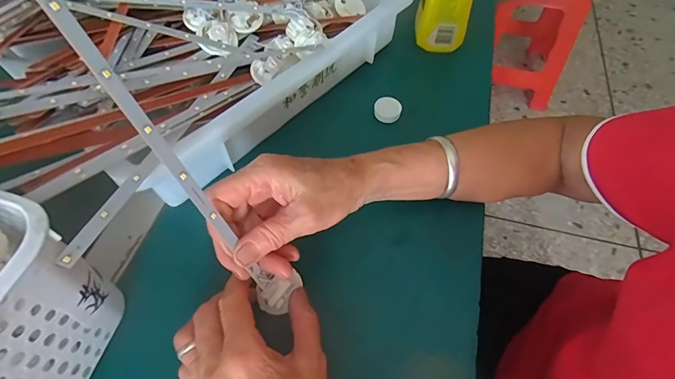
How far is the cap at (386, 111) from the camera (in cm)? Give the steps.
Edge pixels: (373, 110), (402, 110)
Physical span ≈ 3.3 cm
Apparent span = 402 - 373 = 29 px
Focal length ≈ 370 px
Depth = focal length · physical span / apparent span = 370 · 3.3 / 29 = 42.1 cm
